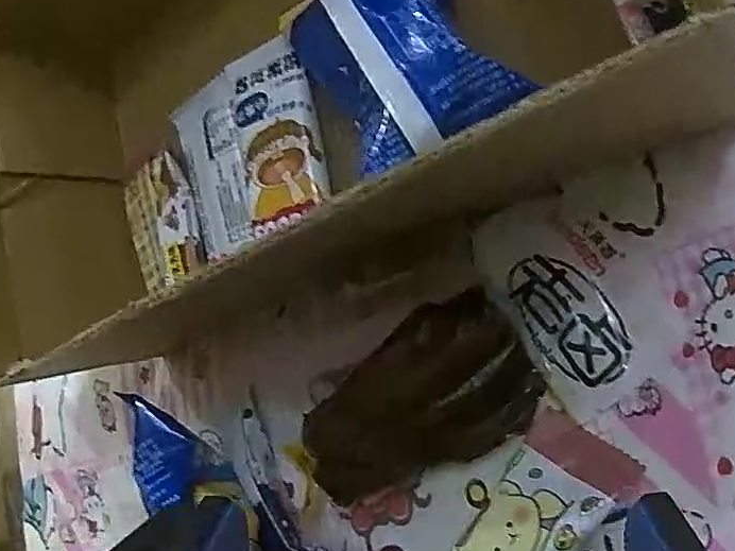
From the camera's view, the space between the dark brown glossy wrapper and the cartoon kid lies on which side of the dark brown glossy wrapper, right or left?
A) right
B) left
B
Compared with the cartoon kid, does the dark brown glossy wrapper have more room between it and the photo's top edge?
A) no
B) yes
B
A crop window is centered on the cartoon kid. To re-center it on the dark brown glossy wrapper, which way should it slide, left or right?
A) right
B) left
A
